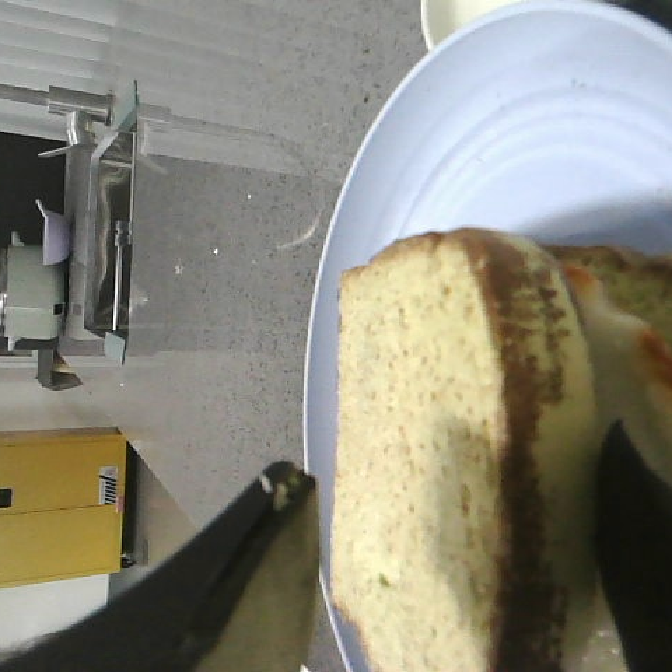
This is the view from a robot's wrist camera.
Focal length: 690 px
Q: Suppose a camera move to centre the plate at (563, 122) is too large. Which side of centre will the plate at (563, 122) end up on, right or left?
A: Left
Q: If something struck the bread at (464, 511) on its right as seen in the photo, would the bread at (464, 511) move toward the middle or the edge of the frame?
A: The middle
